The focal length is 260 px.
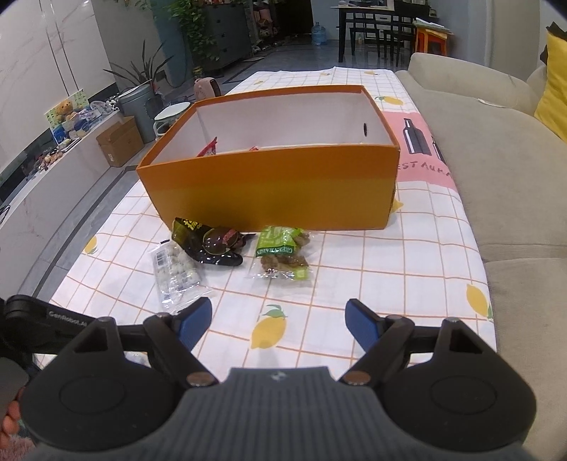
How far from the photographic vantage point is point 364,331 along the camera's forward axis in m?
0.105

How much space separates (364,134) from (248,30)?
13.002ft

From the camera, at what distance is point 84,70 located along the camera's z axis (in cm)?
122.7

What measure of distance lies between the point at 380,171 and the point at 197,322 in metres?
0.219

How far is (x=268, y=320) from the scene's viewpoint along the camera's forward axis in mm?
253

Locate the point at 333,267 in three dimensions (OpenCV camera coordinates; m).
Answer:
(0.058, 0.030, 0.283)

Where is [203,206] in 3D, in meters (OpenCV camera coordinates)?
(-0.091, -0.039, 0.304)

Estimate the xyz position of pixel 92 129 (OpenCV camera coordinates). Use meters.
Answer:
(-1.212, -0.713, 1.294)

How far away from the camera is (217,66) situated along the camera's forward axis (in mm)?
2518

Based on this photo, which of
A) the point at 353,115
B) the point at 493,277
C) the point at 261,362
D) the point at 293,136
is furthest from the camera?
the point at 293,136

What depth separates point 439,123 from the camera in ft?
1.640

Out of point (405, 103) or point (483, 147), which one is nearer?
point (483, 147)

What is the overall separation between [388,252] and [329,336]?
0.388 feet

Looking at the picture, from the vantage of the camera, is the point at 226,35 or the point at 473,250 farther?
the point at 226,35

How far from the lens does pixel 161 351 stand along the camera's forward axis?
67mm

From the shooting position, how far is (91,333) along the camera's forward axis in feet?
0.224

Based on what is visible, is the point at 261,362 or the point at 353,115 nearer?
the point at 261,362

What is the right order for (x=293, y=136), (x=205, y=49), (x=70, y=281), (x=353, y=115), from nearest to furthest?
(x=70, y=281) → (x=353, y=115) → (x=293, y=136) → (x=205, y=49)

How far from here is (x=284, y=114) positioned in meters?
0.410

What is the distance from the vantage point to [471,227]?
0.302 m

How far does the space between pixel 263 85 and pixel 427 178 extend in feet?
2.180

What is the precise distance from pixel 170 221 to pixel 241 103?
229mm

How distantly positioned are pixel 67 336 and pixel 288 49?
4616 mm
